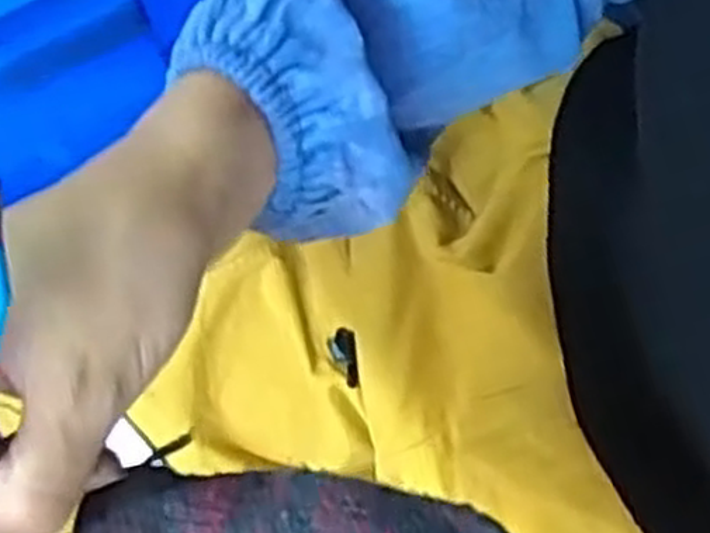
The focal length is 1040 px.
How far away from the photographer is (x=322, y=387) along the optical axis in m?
0.505

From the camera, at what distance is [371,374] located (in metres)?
0.495

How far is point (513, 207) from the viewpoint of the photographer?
0.457 m

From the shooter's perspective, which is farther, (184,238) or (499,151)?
(499,151)

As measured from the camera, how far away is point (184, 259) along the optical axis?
0.252 metres

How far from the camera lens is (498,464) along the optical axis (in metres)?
0.451

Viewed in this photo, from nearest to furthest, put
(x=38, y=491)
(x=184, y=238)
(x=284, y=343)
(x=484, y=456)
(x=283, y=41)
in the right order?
(x=38, y=491), (x=184, y=238), (x=283, y=41), (x=484, y=456), (x=284, y=343)

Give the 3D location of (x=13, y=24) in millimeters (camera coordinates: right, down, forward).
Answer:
(-136, -96, 400)

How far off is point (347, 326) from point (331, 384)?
29 millimetres

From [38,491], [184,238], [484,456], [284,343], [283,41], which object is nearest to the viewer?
[38,491]

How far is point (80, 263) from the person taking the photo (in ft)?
0.786

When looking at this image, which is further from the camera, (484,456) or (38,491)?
(484,456)

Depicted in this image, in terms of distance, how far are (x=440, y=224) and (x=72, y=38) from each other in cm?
18.1

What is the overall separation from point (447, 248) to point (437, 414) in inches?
3.06

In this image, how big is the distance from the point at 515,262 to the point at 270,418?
151mm

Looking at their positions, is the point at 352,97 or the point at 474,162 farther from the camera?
the point at 474,162

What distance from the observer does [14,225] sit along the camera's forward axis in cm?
23.8

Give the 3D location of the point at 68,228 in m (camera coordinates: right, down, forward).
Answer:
(-0.068, -0.009, 0.241)

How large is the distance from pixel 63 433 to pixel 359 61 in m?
0.128

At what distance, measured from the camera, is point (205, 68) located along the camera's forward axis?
28.1cm

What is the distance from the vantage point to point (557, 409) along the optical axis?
41.9 cm

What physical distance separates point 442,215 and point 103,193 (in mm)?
247

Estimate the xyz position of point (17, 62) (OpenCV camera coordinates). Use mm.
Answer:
(-138, -83, 412)
